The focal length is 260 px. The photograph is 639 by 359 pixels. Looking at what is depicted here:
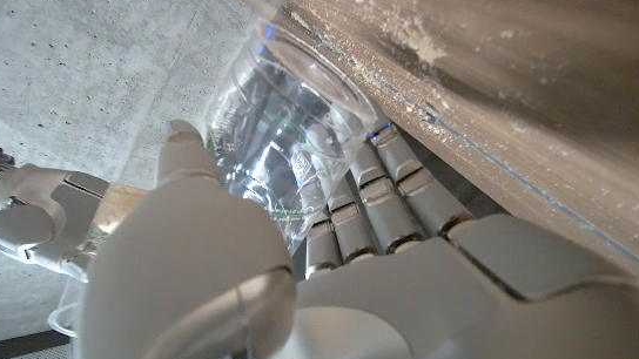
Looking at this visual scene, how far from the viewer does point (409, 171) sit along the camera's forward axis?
0.372 feet

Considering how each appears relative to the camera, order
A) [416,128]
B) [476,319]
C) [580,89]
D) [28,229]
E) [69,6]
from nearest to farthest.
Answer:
[476,319], [580,89], [28,229], [416,128], [69,6]

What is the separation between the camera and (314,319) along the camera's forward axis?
5.6 centimetres

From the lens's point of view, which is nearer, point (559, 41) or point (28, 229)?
point (559, 41)

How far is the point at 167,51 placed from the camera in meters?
0.822

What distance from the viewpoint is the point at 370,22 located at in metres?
0.163

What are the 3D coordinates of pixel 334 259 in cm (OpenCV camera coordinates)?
(0.6, 3.3, 11.5)

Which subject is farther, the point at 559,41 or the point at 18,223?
the point at 18,223

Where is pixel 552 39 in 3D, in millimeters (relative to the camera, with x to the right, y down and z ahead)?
(62, -34, 72)

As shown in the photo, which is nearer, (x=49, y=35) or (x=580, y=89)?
(x=580, y=89)

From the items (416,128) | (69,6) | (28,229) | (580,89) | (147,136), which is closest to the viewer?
(580,89)

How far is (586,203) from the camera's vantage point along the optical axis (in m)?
0.151

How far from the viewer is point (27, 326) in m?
1.123

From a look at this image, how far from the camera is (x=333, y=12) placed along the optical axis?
0.668 feet

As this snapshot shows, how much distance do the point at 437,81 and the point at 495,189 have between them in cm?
24.1

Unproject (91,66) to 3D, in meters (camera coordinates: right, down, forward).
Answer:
(-0.641, -0.290, 0.736)

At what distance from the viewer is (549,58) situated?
7.9 cm

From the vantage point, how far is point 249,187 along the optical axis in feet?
0.348

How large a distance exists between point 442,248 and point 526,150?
0.126m

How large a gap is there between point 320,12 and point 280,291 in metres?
0.240

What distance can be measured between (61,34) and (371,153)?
927mm

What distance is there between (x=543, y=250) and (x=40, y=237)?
0.343 meters

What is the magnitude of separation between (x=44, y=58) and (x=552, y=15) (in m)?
1.007
